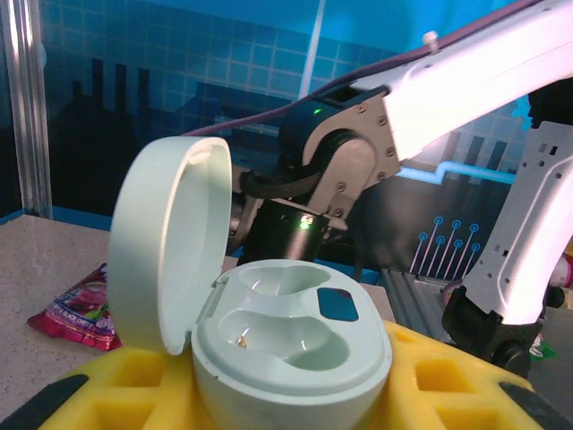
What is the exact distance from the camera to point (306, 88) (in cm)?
61.3

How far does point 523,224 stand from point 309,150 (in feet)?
0.809

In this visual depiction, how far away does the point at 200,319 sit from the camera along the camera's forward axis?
71 millimetres

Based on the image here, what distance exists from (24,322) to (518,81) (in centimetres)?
56.6

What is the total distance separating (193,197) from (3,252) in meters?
0.631

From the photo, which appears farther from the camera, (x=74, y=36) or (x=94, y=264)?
(x=74, y=36)

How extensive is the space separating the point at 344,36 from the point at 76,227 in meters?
0.594

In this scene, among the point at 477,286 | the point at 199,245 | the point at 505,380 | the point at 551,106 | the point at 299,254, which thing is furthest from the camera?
the point at 477,286

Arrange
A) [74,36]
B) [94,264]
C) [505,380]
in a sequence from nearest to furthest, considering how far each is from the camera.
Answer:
[505,380] < [94,264] < [74,36]

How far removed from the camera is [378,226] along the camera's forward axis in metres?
0.693

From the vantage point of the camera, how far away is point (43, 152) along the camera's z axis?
2.228 ft

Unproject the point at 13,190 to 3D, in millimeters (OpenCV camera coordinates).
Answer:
(-534, -47, 675)

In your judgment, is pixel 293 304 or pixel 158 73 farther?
pixel 158 73

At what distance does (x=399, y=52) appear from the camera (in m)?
0.582

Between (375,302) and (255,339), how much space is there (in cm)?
56.9

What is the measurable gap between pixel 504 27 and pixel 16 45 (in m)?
0.729

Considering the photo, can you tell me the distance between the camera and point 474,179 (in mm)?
646

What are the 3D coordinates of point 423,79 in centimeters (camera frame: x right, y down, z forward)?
(8.9, -8.8, 22.4)

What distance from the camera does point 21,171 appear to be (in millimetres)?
674

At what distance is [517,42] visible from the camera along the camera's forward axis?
23.4cm

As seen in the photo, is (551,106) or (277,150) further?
(277,150)

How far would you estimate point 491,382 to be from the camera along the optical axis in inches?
2.39

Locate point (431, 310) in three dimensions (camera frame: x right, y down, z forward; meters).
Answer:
(0.255, 0.168, 0.608)
